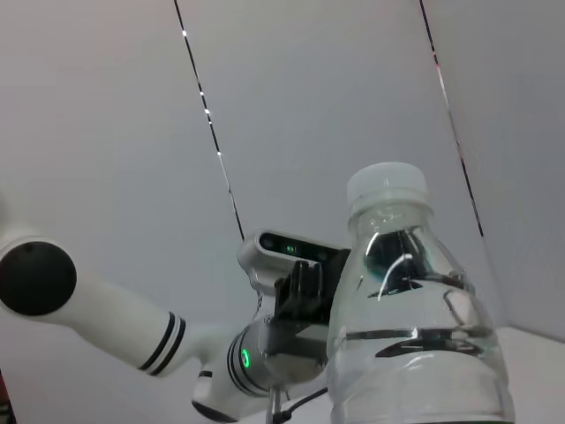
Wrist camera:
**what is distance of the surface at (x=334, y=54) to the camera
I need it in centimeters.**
88 cm

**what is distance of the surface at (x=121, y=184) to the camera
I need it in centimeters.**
83 cm

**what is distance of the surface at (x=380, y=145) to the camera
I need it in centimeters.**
91 cm

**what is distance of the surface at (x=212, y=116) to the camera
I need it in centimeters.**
85 cm

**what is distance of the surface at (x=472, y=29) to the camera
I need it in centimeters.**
80 cm

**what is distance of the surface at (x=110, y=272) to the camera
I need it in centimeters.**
83 cm

